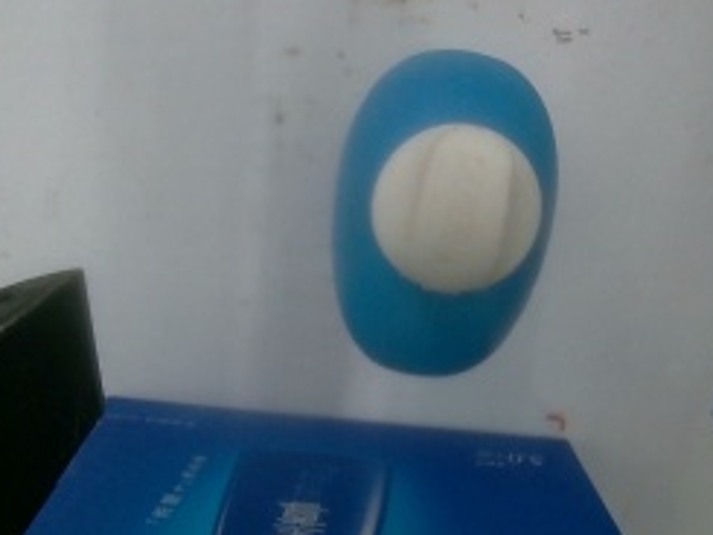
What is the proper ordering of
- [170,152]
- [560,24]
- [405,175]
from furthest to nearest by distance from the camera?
[170,152] > [560,24] > [405,175]

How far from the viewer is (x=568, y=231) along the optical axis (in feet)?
1.00

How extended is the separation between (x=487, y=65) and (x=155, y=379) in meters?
0.23

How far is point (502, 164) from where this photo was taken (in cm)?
11.1

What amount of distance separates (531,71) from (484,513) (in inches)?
7.70

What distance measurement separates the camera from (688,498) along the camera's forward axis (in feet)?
1.07

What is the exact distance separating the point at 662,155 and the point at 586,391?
4.71 inches

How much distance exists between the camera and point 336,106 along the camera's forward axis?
0.30m

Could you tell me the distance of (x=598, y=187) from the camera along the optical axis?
11.85 inches

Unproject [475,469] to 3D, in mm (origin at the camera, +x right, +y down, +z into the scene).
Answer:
(54, 91, 284)

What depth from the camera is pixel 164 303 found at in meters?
0.33

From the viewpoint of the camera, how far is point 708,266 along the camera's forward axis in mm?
304

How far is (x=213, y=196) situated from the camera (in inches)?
12.33

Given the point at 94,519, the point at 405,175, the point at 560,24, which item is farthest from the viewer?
the point at 560,24

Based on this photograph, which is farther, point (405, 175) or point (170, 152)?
point (170, 152)

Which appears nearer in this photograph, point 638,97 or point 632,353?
point 638,97

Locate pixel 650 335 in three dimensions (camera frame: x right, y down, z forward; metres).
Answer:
(0.144, 0.034, 0.312)

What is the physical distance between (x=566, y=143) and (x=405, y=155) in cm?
20.3

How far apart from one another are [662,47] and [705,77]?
0.079ft

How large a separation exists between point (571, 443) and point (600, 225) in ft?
0.37

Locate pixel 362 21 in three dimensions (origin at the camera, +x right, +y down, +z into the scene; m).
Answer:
(0.003, -0.115, 0.294)

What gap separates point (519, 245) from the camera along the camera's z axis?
0.12m

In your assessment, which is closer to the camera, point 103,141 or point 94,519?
point 94,519
